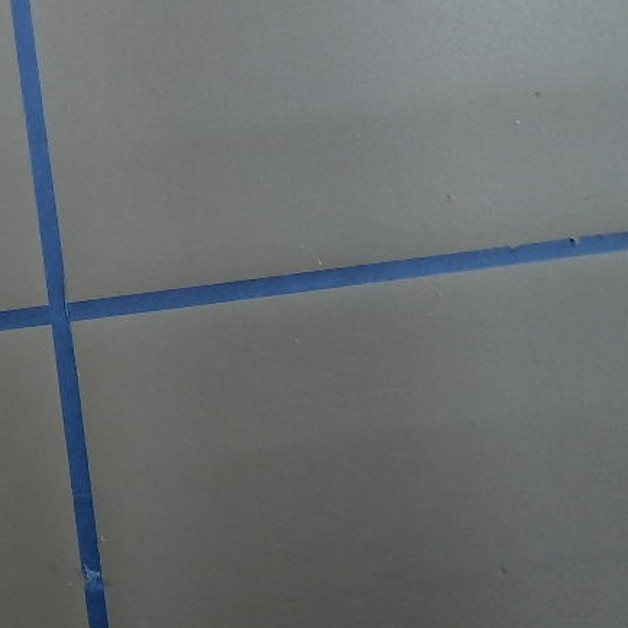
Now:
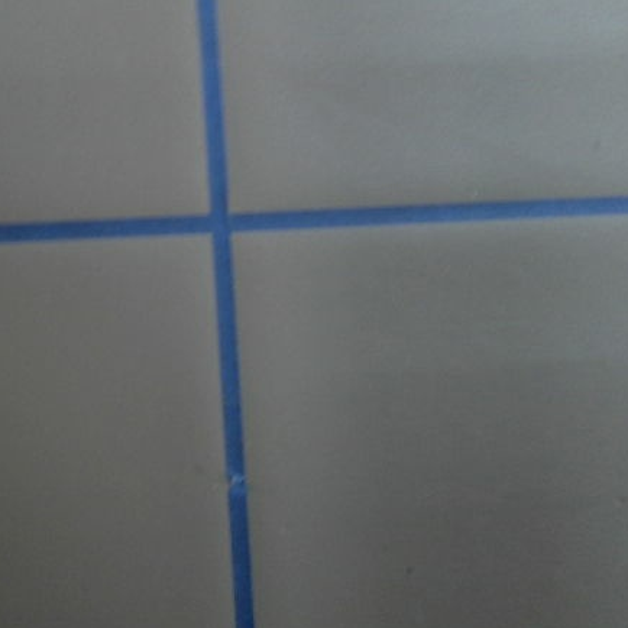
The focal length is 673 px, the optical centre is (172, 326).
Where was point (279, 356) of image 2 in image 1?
[129, 445]
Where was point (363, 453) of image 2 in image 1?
[224, 541]
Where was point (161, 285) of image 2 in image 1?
[3, 380]
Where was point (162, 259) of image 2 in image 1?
[3, 354]
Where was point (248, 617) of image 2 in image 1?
out of view
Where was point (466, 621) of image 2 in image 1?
out of view
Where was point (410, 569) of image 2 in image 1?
out of view
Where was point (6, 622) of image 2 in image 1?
out of view
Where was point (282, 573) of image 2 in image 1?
out of view
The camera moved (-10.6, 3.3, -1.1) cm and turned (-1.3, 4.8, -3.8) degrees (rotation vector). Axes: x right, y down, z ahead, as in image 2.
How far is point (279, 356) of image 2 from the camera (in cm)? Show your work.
In image 1: (129, 445)
Lens distortion: small
Without the rotation = (129, 445) rotated by (1.3, -4.8, 3.8) degrees = (65, 425)
Parallax in x = 65 − 279 = -214 px
Pixels from centre = 65 − 172 = -107 px
Depth = (focal length × move right − pixels from centre × move ahead) / parallax = (673 × (-10.6) − (-107) × (-1.1)) / (-214) = (-7133.8 − 117.7) / (-214) = -7251.5 / (-214) = 33.9 cm
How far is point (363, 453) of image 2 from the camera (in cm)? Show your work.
In image 1: (224, 541)
Lens distortion: small
Without the rotation = (224, 541) rotated by (1.3, -4.8, 3.8) degrees = (154, 525)
Parallax in x = 154 − 363 = -209 px
Pixels from centre = 154 − 172 = -18 px
Depth = (focal length × move right − pixels from centre × move ahead) / parallax = (673 × (-10.6) − (-18) × (-1.1)) / (-209) = (-7133.8 − 19.8) / (-209) = -7153.6 / (-209) = 34.2 cm
